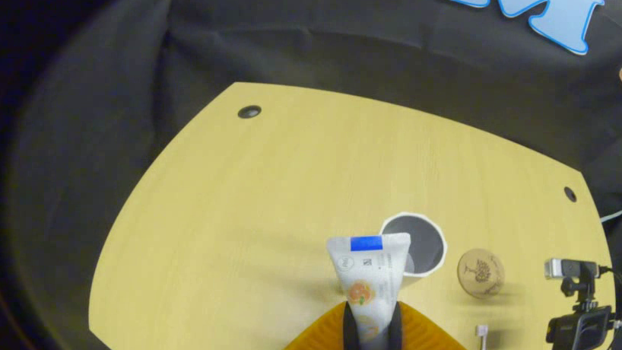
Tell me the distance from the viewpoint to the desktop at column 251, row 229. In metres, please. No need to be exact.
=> around 0.40 metres
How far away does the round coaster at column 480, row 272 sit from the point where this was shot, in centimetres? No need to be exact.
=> around 31 centimetres
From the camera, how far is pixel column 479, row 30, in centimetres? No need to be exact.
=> around 39 centimetres
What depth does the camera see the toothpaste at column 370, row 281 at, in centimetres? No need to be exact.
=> around 12 centimetres
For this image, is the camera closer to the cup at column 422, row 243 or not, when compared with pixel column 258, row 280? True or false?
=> true
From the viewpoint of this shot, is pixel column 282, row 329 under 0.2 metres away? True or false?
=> false
